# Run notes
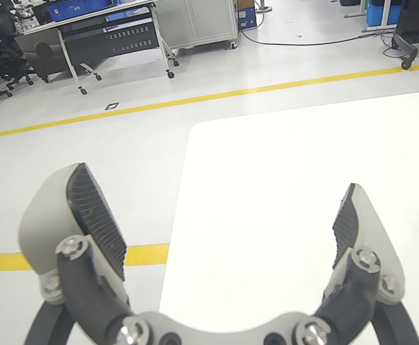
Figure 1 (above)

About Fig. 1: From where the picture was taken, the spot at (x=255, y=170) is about 41 centimeters away.
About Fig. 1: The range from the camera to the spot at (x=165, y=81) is 274 centimeters.
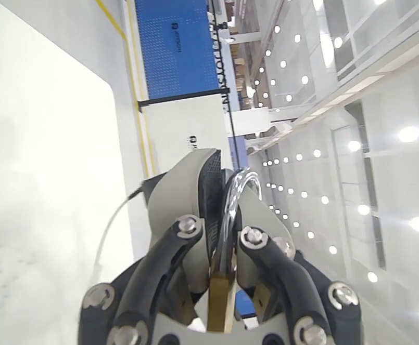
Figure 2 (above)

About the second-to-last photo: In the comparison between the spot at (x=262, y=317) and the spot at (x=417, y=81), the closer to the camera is the spot at (x=262, y=317).
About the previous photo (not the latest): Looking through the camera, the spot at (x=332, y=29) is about 298 centimeters away.
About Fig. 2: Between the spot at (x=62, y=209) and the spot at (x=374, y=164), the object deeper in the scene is the spot at (x=374, y=164).
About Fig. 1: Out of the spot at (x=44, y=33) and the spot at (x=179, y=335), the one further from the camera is the spot at (x=44, y=33).
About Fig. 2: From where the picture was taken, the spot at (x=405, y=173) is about 486 centimeters away.
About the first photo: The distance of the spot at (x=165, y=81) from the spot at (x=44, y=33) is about 192 centimeters.
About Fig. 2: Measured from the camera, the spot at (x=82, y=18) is 203 centimeters away.
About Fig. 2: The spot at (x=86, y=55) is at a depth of 205 centimeters.
